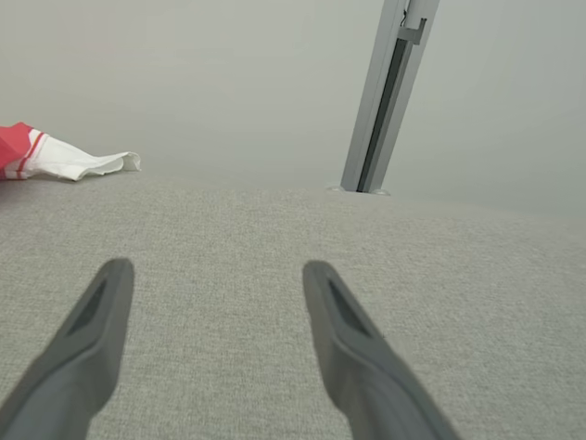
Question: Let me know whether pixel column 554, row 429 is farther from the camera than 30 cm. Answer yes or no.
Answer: No.

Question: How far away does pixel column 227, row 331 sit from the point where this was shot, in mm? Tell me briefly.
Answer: The distance between the lens and pixel column 227, row 331 is 246 mm.

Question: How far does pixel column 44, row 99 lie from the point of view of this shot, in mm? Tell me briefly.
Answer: Looking through the camera, pixel column 44, row 99 is about 663 mm away.

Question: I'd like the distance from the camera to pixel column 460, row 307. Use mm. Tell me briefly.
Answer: In this image, the depth of pixel column 460, row 307 is roughly 299 mm.

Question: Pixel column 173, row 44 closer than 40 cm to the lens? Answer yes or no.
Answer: No.

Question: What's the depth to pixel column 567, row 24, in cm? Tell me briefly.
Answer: The camera is separated from pixel column 567, row 24 by 68.7 cm.

